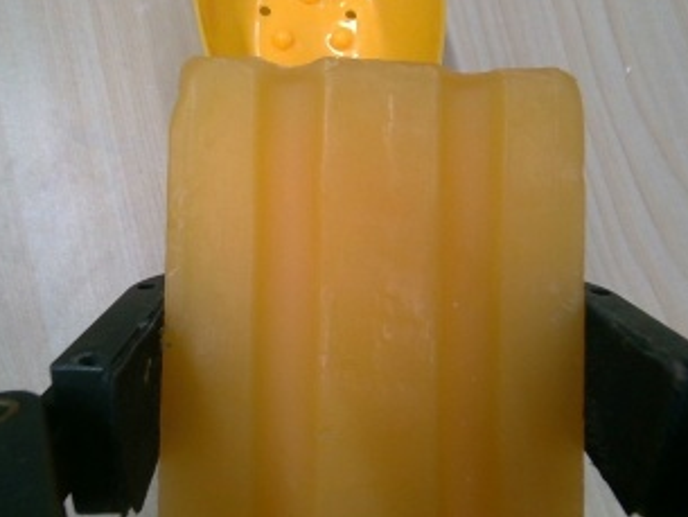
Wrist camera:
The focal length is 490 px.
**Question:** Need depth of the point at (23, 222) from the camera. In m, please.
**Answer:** 0.180 m

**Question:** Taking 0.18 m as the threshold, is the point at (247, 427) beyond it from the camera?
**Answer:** No

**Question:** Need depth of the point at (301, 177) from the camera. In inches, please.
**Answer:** 3.0 in

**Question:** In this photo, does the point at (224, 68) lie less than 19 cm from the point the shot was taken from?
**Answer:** Yes

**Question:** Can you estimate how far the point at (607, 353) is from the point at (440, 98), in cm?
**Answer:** 4.8 cm

